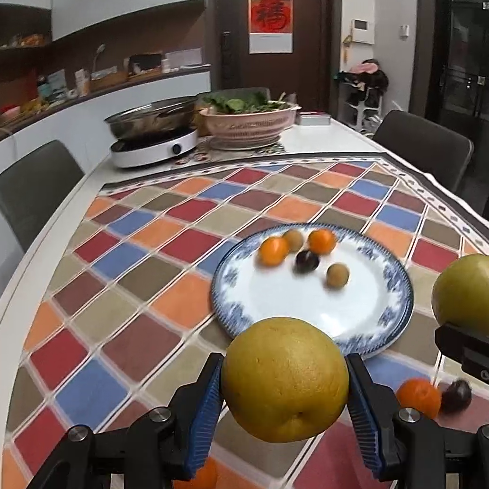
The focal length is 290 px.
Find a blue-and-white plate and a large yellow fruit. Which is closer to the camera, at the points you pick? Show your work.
Blue-and-white plate: pixel (364, 315), depth ~ 28.4 cm
Large yellow fruit: pixel (283, 371), depth ~ 8.7 cm
Depths: 8.7 < 28.4
Closer to the camera: large yellow fruit
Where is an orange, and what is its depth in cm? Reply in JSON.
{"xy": [417, 395], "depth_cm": 19.1}
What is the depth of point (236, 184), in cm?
51.7
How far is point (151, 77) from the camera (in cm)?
131.1
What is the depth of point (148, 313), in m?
0.292
